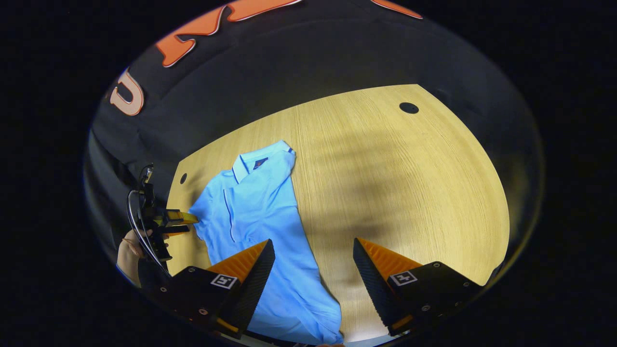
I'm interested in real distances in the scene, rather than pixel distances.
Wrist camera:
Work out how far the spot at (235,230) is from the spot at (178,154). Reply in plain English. The straight-line distance between the spot at (235,230) and the spot at (178,154) is 56.7 cm.
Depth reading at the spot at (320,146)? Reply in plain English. Relative to the camera, the spot at (320,146) sits at a depth of 33.0 cm.
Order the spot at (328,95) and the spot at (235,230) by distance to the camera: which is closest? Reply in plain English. The nearer to the camera, of the spot at (328,95) and the spot at (235,230), is the spot at (235,230).
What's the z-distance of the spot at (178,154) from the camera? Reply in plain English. The spot at (178,154) is at a depth of 52.4 cm.
